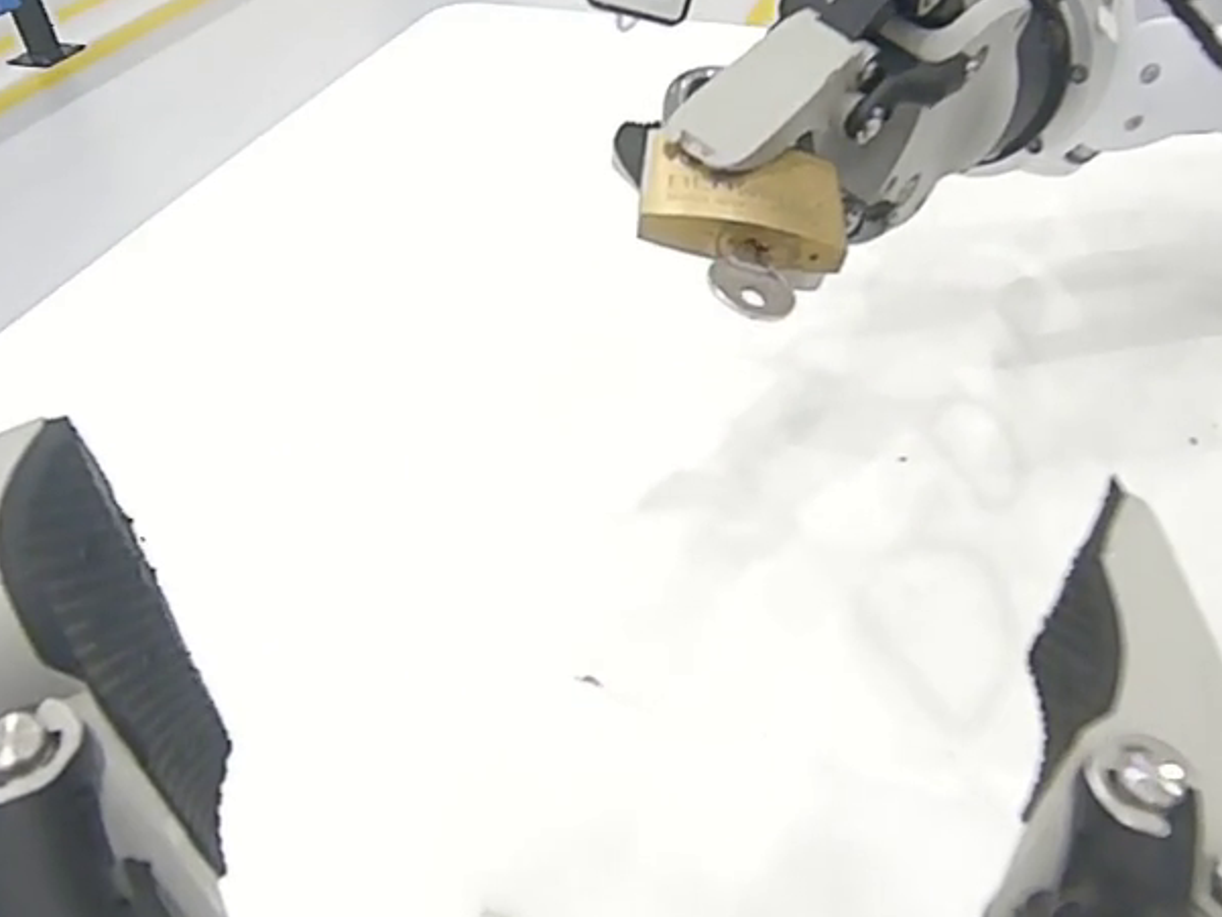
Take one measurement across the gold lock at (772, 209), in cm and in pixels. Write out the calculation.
True size ≈ 4.5 cm
Edge pixels: (642, 192), (845, 219)
Apparent size = √((845 − 642)² + (219 − 192)²) = 205 px
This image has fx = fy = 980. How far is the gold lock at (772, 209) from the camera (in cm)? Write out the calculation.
Depth = focal length × true size / apparent size = 980 × 4.5 / 205 = 21.5 cm
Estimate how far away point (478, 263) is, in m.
0.501
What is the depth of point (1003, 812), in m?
0.279
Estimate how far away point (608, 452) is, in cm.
39.5
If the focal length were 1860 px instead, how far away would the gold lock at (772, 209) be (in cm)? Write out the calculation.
Depth = focal length × true size / apparent size = 1860 × 4.5 / 205 = 40.8 cm
